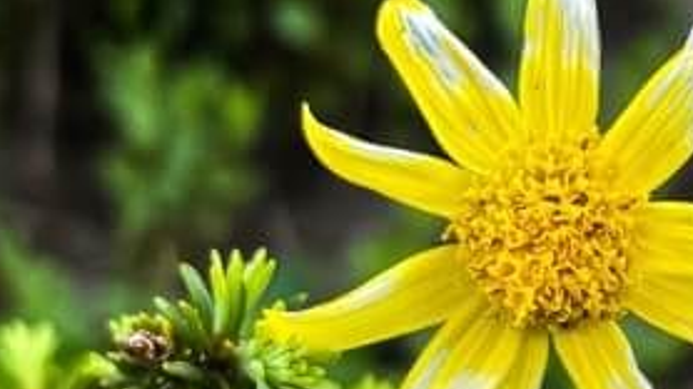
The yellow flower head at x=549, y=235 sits 197 mm from the camera.
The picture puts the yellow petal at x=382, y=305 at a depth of 199 mm.
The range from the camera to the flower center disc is 197 mm.
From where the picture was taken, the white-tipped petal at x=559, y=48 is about 198 mm away.
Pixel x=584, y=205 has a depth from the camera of 197 mm.
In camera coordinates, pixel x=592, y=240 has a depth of 197 mm.
